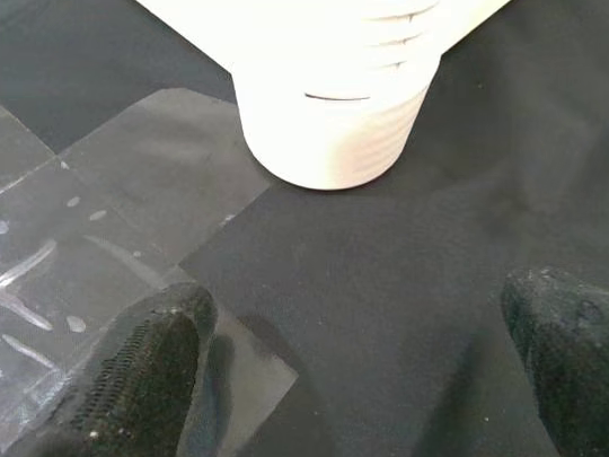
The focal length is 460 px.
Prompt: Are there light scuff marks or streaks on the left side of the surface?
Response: Yes, there are.

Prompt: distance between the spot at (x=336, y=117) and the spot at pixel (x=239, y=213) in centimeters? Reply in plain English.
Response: The estimated distance from the spot at pixel (x=239, y=213) to the spot at (x=336, y=117) is 4.8cm.

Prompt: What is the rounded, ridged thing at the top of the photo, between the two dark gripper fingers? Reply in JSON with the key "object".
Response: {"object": "plastic part with a rounded end and ridges"}

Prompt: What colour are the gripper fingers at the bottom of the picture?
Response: The gripper fingers are black.

